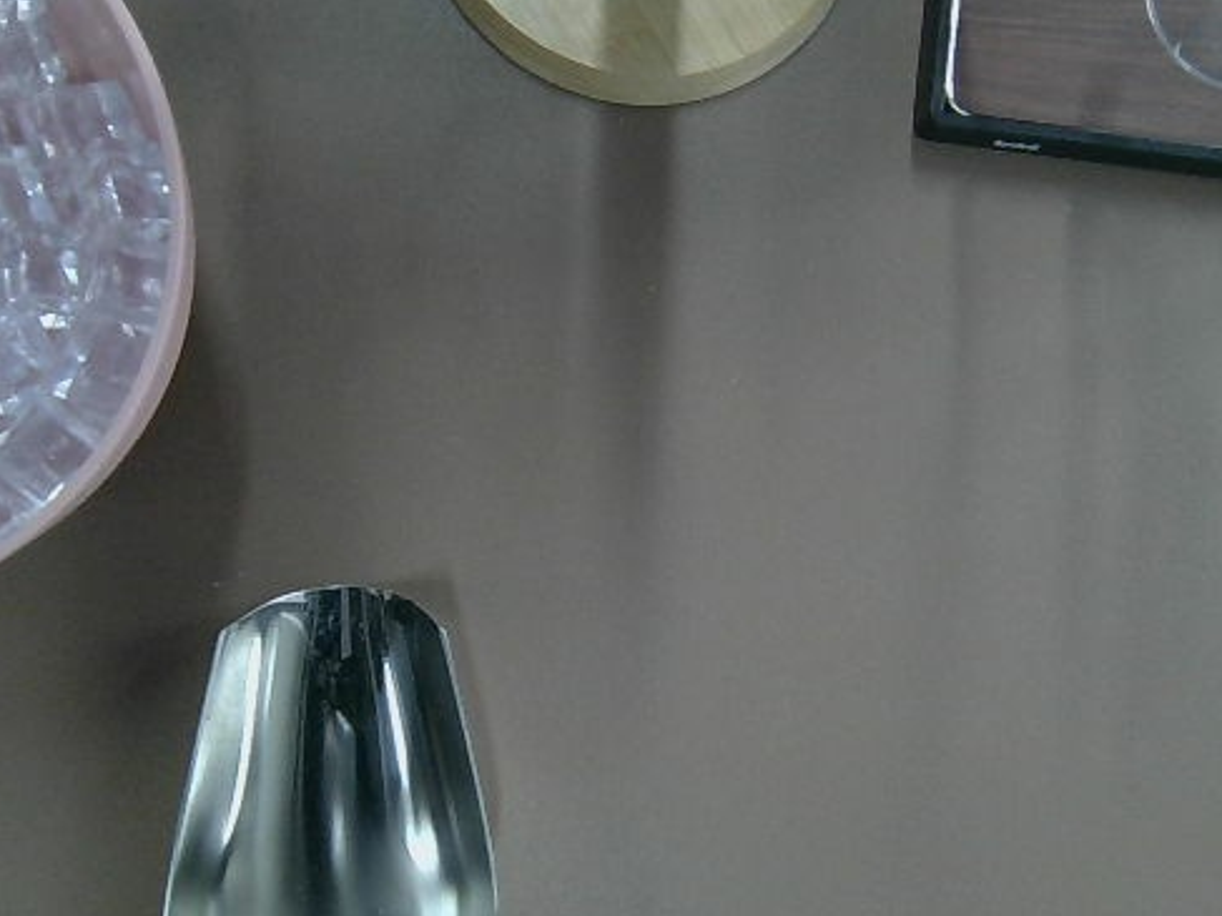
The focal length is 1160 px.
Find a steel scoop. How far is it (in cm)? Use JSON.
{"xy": [332, 839], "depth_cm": 35.1}
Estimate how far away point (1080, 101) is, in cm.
39.5
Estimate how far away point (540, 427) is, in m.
0.38
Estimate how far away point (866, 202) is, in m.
0.39
